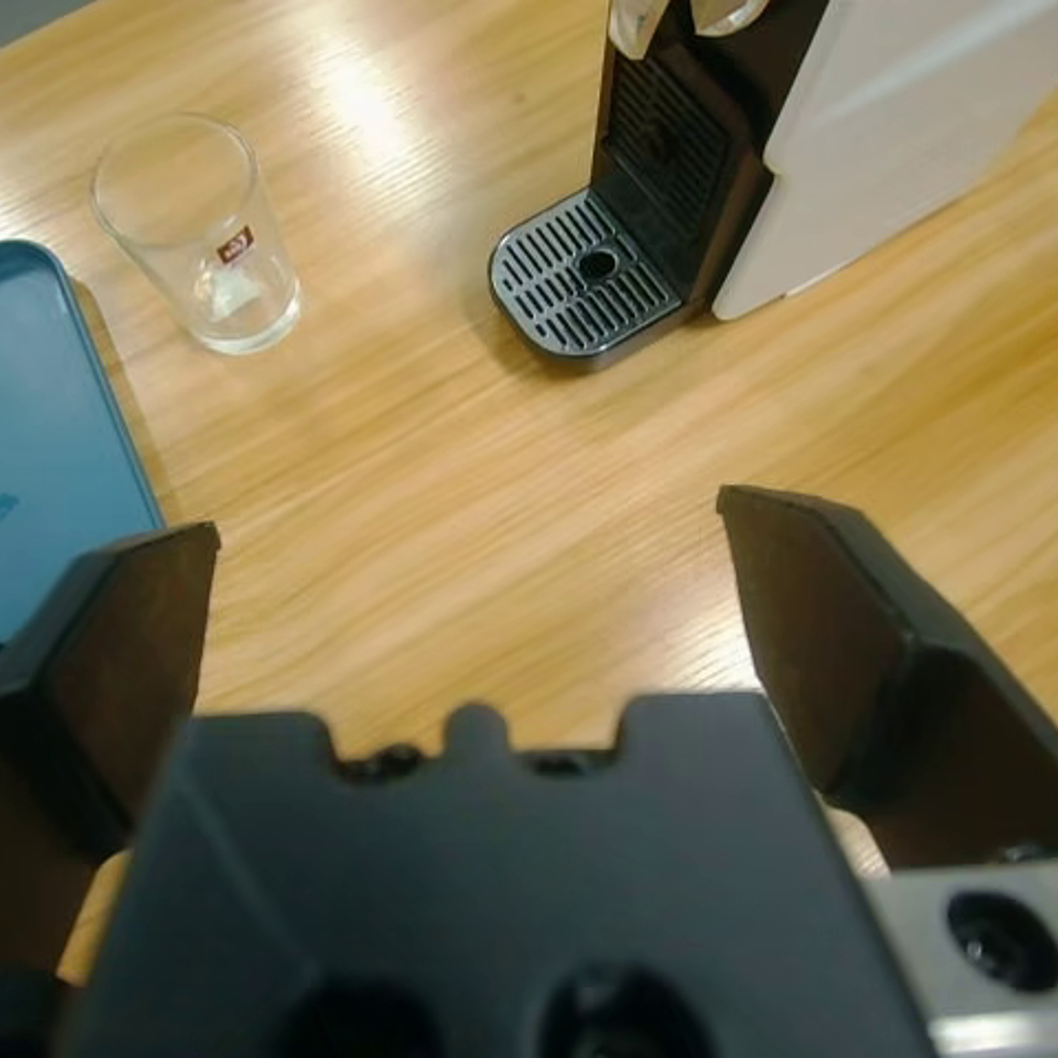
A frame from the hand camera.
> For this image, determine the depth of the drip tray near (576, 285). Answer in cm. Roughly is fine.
33
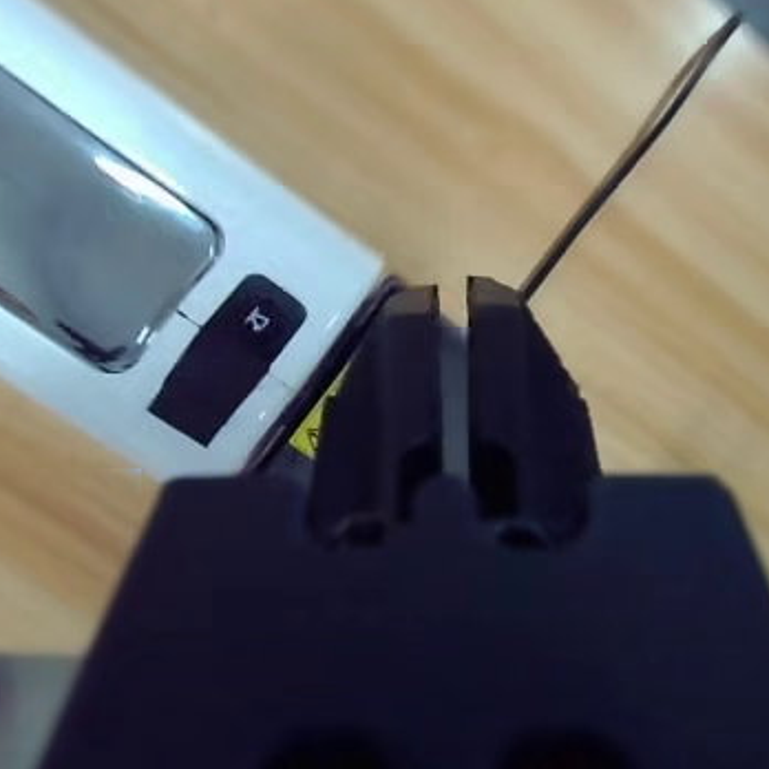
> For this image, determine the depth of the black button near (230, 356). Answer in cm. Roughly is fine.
18
